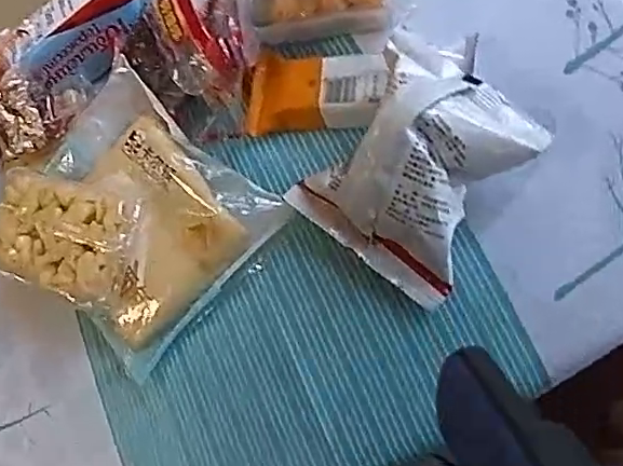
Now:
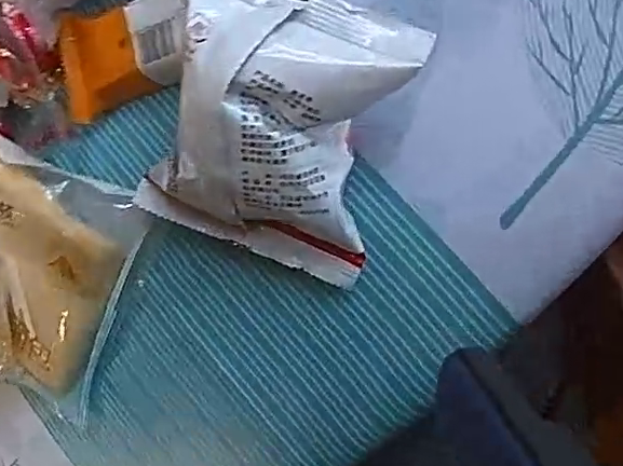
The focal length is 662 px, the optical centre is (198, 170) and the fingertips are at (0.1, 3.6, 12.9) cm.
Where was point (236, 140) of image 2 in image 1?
[405, 157]
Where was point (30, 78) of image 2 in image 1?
[229, 81]
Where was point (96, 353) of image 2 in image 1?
[183, 322]
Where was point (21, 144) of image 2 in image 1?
[187, 133]
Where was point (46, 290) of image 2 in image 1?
[168, 253]
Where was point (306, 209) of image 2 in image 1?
[429, 230]
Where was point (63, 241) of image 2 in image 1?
[204, 214]
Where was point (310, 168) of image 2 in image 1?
[444, 200]
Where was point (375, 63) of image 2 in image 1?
[514, 138]
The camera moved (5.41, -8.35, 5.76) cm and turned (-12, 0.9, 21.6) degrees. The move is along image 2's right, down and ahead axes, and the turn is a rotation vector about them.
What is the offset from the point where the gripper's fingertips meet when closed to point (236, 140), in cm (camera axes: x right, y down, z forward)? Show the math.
In image 1: (405, 157)
Lens distortion: small
With the camera's turn undone = (405, 157) rotated by (12, -0.9, -21.6) degrees = (355, -58)
Disparity in y = -58 − 140 = -198 px
Pixels from centre = -58 − 170 = -228 px
Depth = (focal length × move down − pixels from centre × move ahead) / disparity = (662 × (-8.35) − (-228) × 5.76) / (-198) = (-5527.7 − (-1313.28)) / (-198) = -4214.42 / (-198) = 21.3 cm
Right of the camera = (x − centre x) × depth / focal length = (236 − 198) × 21.3 / 662 = 1.2 cm
Down from the camera = (y − centre y) × depth / focal length = (140 − 170) × 21.3 / 662 = -1.0 cm
Offset = (right, down, depth) − fingertips = (1.2, -1.0, 21.3) − (0.1, 3.6, 12.9) = (1.1, -4.6, 8.4) cm
If I closed now, would that point be between the fingertips? no
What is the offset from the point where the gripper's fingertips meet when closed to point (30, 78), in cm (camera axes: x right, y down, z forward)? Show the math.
In image 1: (229, 81)
Lens distortion: small
With the camera's turn undone = (229, 81) rotated by (12, -0.9, -21.6) degrees = (157, -67)
Disparity in y = -67 − 78 = -145 px
Pixels from centre = -67 − 170 = -237 px
Depth = (focal length × move down − pixels from centre × move ahead) / disparity = (662 × (-8.35) − (-237) × 5.76) / (-145) = (-5527.7 − (-1365.12)) / (-145) = -4162.58 / (-145) = 28.7 cm
Right of the camera ≈ -7.5 cm
Down from the camera ≈ -4.1 cm
Offset = (right, down, depth) − fingertips = (-7.5, -4.1, 28.7) − (0.1, 3.6, 12.9) = (-7.6, -7.7, 15.8) cm
If I closed now, would that point be between the fingertips? no
